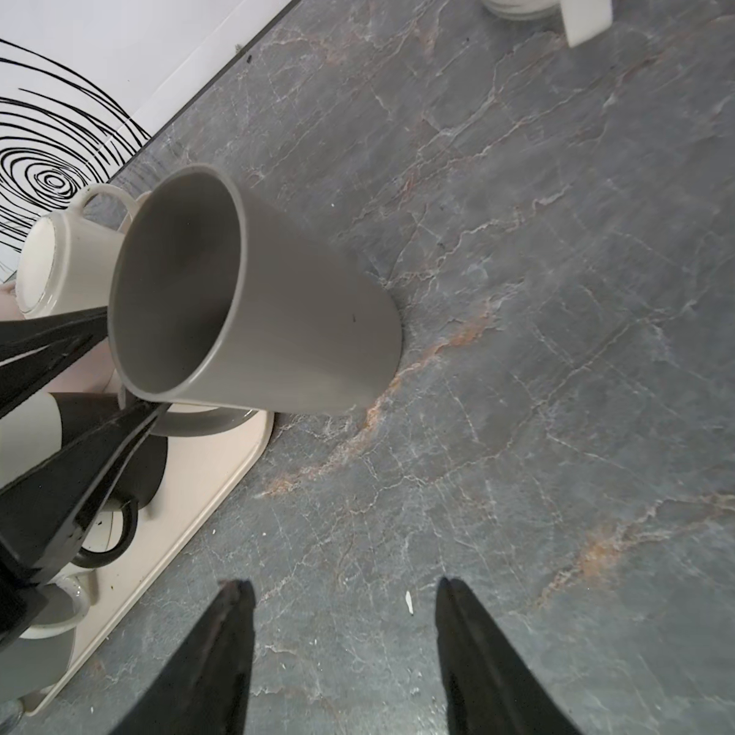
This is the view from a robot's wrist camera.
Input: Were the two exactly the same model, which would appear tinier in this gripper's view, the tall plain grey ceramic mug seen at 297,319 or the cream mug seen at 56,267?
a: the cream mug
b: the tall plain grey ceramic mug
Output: a
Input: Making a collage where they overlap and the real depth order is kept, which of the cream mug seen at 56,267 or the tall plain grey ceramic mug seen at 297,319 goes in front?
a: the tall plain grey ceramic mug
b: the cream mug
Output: a
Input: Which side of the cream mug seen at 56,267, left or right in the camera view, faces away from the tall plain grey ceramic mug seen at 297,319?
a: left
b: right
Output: a
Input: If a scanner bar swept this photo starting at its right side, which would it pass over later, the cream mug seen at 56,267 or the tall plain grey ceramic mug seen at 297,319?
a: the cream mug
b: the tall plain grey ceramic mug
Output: a
